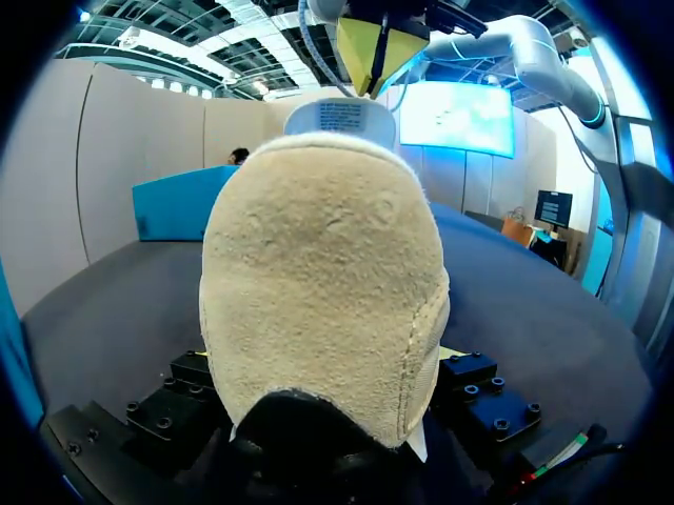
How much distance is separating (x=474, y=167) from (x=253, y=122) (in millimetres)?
2532

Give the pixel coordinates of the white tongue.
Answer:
(339,117)

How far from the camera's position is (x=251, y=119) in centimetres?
221.8

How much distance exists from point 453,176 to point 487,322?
2.13m

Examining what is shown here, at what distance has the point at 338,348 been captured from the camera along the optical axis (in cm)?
4.4

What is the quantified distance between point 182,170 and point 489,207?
2.97 metres

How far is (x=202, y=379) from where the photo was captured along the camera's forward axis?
6.1 centimetres

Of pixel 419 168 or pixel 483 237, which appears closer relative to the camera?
pixel 483 237

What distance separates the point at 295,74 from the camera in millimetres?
3164

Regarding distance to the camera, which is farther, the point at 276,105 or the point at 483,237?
the point at 276,105

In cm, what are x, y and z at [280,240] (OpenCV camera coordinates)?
(-1.1, -0.4, 4.5)

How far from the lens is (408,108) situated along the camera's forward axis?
5.335ft

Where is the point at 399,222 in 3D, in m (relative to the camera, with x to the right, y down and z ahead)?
(0.014, -0.008, 0.047)

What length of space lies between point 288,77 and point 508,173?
4.28 meters

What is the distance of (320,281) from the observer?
1.79 inches

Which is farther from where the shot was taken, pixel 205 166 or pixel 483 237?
pixel 205 166

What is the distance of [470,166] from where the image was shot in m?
1.72

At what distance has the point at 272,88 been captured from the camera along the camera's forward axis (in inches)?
136.74
